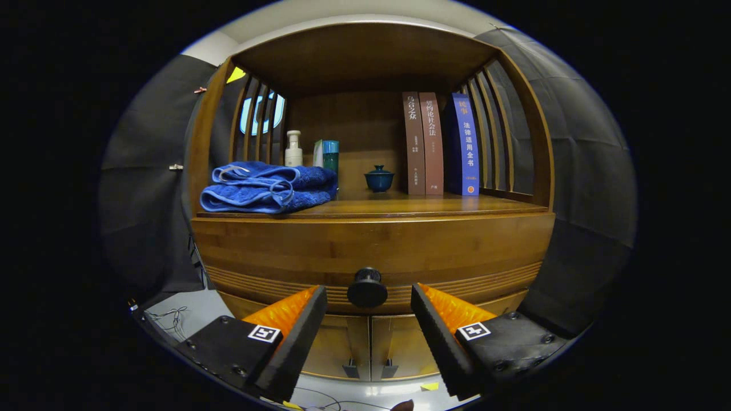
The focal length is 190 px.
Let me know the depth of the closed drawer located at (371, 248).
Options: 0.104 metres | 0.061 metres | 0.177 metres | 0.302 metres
0.177 metres
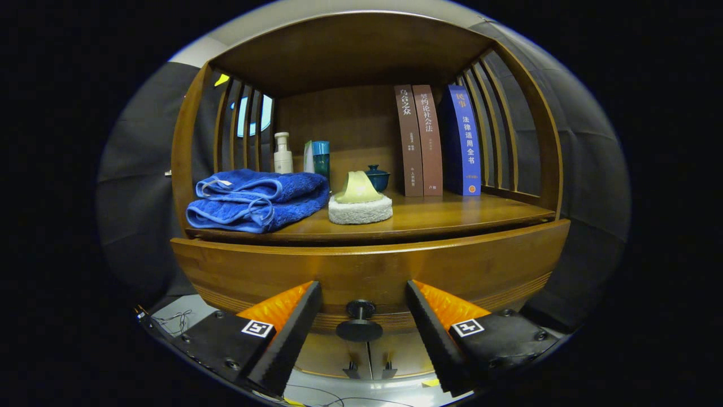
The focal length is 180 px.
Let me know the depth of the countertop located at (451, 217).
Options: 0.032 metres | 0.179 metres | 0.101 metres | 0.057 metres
0.179 metres
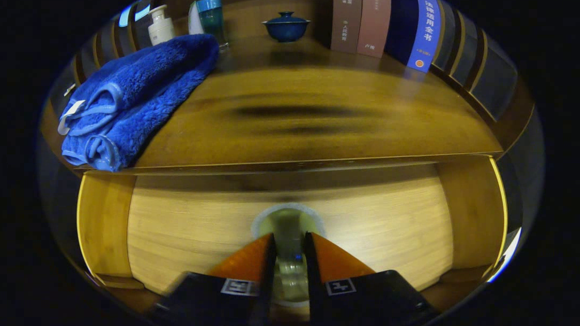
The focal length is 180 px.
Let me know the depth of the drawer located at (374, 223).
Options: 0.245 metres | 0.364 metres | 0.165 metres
0.165 metres
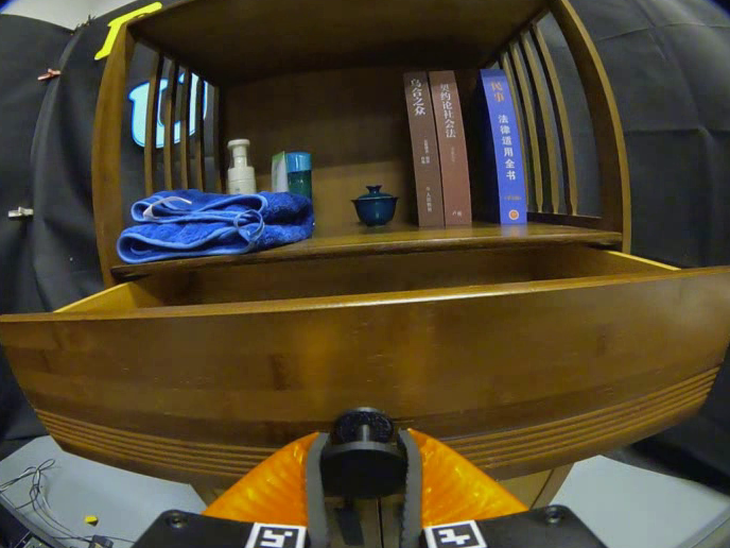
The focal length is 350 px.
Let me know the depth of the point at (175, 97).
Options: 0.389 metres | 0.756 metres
0.389 metres
